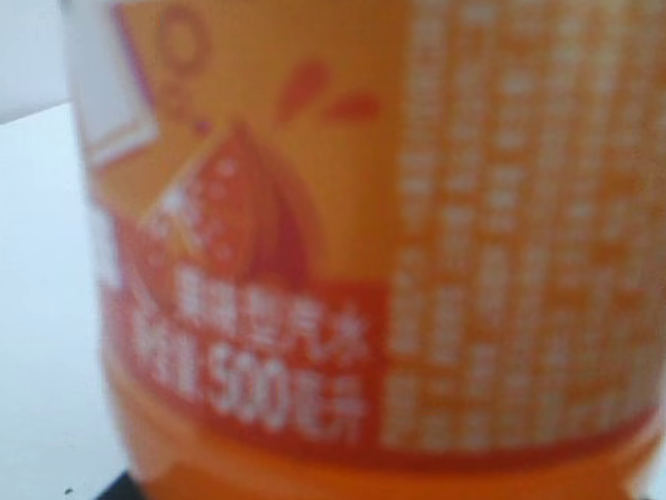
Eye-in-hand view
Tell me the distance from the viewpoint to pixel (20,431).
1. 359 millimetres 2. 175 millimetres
2. 175 millimetres
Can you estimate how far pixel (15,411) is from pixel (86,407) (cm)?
1.7 centimetres
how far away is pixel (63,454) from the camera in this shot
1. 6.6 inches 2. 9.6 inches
1. 6.6 inches
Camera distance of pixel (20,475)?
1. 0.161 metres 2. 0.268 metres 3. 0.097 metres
1. 0.161 metres
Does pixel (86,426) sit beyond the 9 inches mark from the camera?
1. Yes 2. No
2. No
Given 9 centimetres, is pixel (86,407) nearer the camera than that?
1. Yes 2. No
2. No
